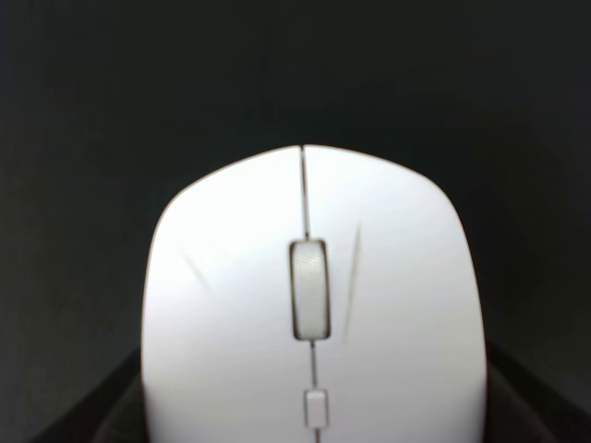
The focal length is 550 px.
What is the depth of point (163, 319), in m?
0.102
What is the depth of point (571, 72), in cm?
13.8
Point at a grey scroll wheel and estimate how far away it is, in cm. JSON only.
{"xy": [308, 254], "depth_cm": 10.2}
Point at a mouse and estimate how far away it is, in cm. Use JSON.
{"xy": [312, 316], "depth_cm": 10.1}
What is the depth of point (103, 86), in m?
0.144
